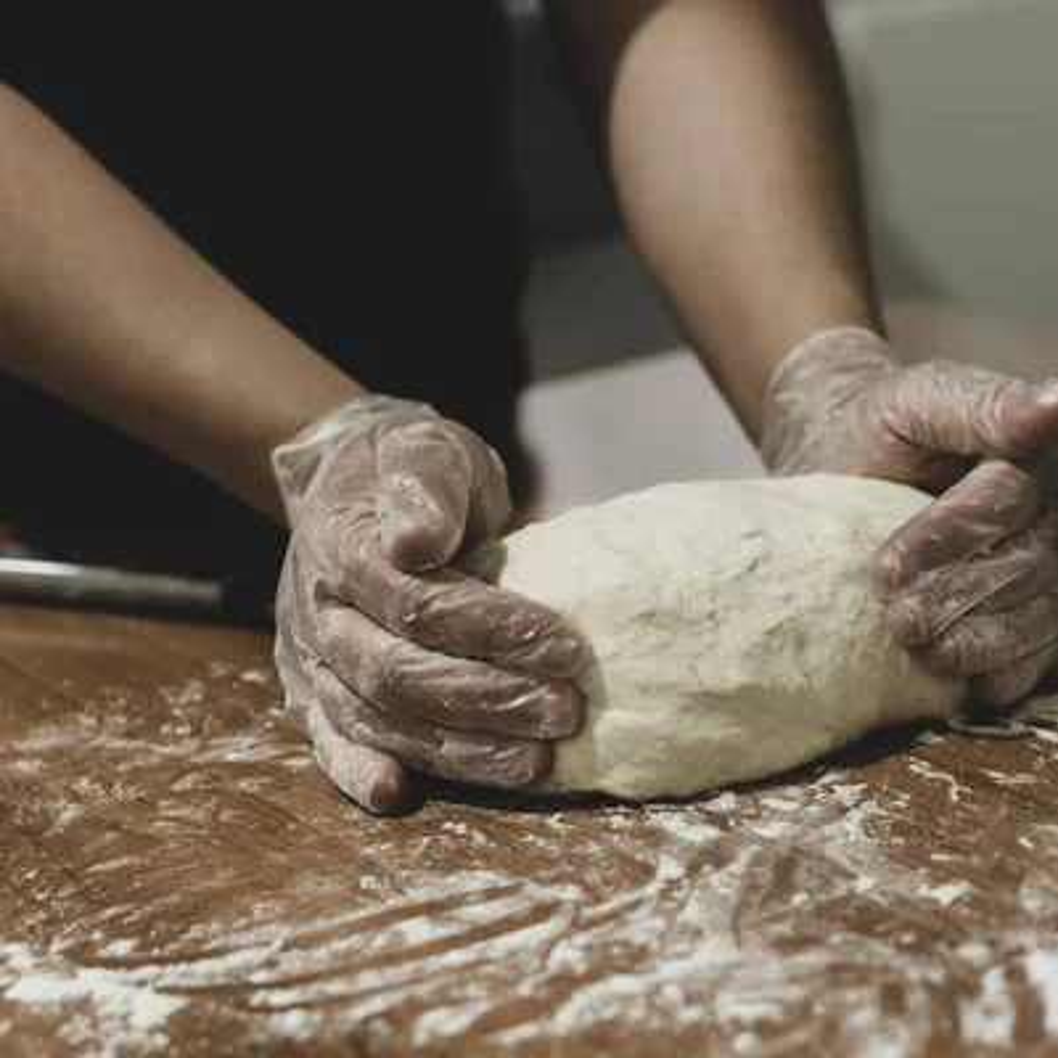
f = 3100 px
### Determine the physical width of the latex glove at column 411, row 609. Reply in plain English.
About 0.11 meters across.

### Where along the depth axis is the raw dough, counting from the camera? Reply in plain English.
Around 1.24 meters.

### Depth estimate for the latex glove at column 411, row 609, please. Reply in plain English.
It's about 1.21 meters away.

